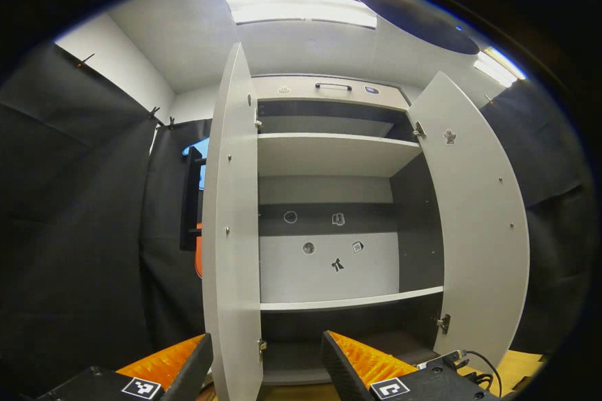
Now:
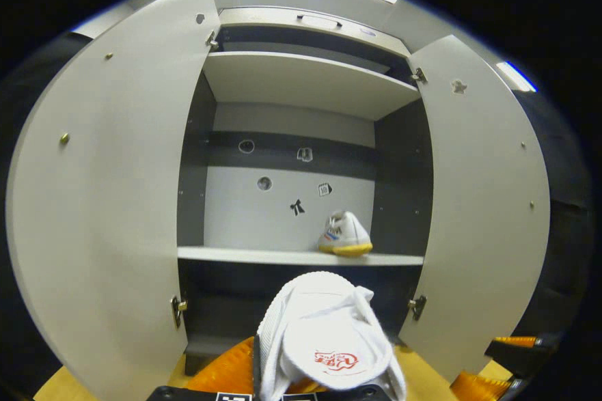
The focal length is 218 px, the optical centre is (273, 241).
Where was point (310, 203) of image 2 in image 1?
[347, 259]
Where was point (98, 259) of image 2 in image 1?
[236, 309]
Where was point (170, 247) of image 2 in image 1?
[256, 302]
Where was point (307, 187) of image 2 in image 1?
[343, 246]
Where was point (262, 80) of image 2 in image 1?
[298, 159]
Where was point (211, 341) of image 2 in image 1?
[278, 374]
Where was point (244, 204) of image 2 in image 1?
[294, 267]
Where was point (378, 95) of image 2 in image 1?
[389, 157]
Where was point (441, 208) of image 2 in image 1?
[449, 245]
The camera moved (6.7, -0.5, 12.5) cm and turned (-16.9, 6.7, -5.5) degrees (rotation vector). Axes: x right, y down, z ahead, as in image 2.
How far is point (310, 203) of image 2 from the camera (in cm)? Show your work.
Match in image 1: (347, 259)
Lens distortion: too large to triangulate
Depth ≈ 59.9 cm
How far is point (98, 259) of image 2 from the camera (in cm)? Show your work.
Match in image 1: (236, 309)
Lens distortion: too large to triangulate
Depth ≈ 14.3 cm
